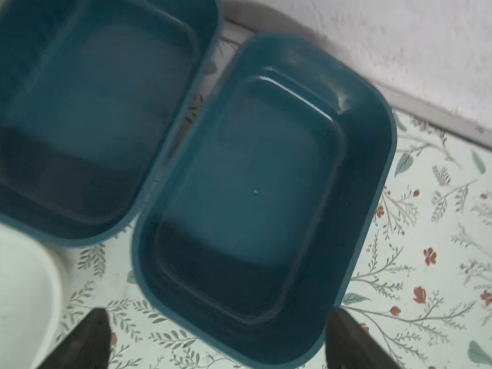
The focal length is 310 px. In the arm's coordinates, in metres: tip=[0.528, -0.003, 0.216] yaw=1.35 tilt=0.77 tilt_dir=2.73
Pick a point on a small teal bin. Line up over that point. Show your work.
Small teal bin: pixel (253, 224)
Where the gripper would land: (182, 272)
Offset right in the picture ≈ 0.070 m
Offset up in the picture ≈ 0.041 m
Picture right, in the arm's axes = (cos(yaw), sin(yaw)) = (cos(1.35), sin(1.35)) = (0.219, 0.976)
Picture up, in the arm's axes = (-sin(yaw), cos(yaw)) = (-0.976, 0.219)
Move = offset right · picture right + offset up · picture up = 0.070 · (0.219, 0.976) + 0.041 · (-0.976, 0.219) = (-0.025, 0.077) m
New position = tip + move = (0.528, -0.003) + (-0.025, 0.077) = (0.503, 0.074) m
Length of the move = √((-0.025)² + 0.077²) = 0.081 m
Lined up before moving (within 0.02 m)? 0.081 ≥ 0.02, so no
